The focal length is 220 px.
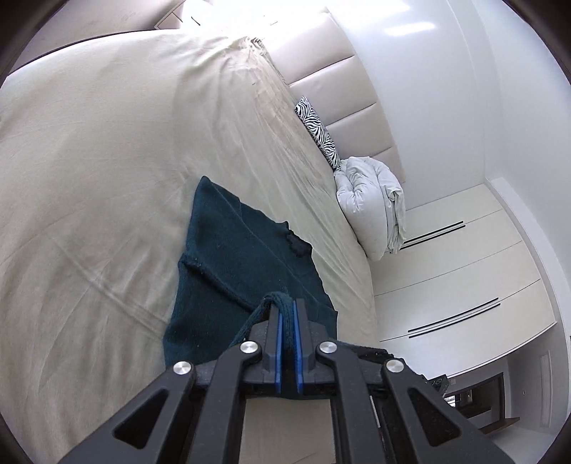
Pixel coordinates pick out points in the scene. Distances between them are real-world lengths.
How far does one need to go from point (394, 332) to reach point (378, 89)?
2.260 metres

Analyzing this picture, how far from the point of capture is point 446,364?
1322 millimetres

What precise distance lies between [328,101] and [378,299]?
76.68 inches

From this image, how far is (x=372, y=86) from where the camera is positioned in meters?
1.340

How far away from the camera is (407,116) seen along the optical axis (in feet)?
5.179

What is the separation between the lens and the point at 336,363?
2.57 inches

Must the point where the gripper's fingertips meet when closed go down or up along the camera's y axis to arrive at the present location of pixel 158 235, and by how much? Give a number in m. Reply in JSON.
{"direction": "up", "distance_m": 0.047}

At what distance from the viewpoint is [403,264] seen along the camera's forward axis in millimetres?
2150

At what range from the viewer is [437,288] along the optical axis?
175.3 cm

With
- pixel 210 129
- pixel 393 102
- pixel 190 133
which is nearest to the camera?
pixel 190 133

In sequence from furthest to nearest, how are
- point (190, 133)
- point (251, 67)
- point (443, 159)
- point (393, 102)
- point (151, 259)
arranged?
point (443, 159)
point (393, 102)
point (251, 67)
point (190, 133)
point (151, 259)

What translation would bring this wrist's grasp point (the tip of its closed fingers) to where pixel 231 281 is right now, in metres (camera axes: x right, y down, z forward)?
(-0.076, 0.014, 0.167)

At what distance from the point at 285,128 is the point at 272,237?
69.5 cm

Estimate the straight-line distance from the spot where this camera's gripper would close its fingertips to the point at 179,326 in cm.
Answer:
14.6

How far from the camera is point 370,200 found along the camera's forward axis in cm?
123.9

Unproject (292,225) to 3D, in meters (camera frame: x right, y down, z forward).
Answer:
(0.017, -0.056, 0.568)

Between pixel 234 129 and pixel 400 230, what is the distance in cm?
136.7

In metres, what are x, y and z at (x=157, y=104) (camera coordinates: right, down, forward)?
(-0.201, -0.223, 0.245)

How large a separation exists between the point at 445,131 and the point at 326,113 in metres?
1.367

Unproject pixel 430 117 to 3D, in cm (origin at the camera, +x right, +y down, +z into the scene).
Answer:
(144.1, -128.3, 152.2)

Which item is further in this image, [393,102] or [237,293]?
[393,102]

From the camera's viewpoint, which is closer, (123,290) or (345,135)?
(123,290)

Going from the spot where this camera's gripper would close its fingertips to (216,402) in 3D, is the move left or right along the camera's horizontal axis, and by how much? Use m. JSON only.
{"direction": "left", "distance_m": 0.019}

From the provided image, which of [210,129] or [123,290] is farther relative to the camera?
[210,129]

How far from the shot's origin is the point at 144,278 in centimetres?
18.7

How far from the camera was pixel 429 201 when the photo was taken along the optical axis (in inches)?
90.50

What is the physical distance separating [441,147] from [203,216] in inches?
100.10
